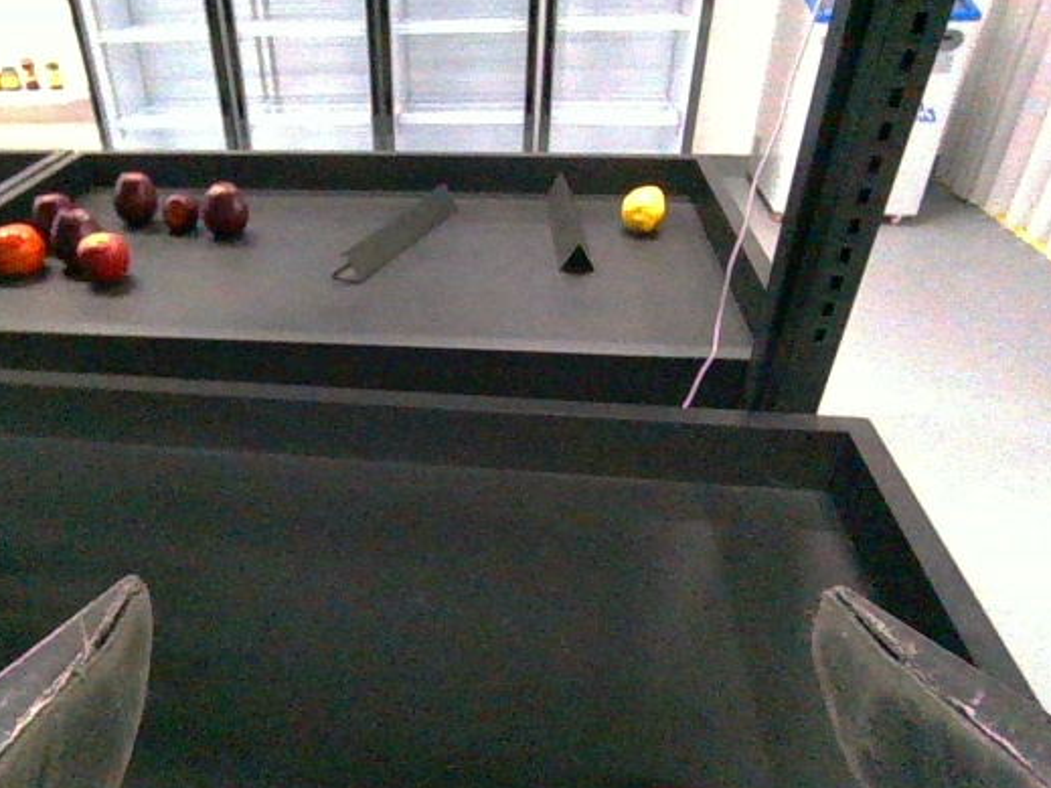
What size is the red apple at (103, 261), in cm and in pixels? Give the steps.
Real span ≈ 7.7 cm
Edges: (103, 231), (103, 282)
Span in the image = 282 − 231 = 51 px
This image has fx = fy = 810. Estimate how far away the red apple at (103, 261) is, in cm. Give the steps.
Distance = focal length × real span / span in the image = 810 × 7.7 / 51 = 122.3 cm
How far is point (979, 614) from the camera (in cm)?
54.8
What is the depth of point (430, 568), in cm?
69.8
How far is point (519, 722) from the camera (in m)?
0.563
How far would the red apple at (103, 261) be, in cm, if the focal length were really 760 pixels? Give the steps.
Distance = focal length × real span / span in the image = 760 × 7.7 / 51 = 114.7 cm
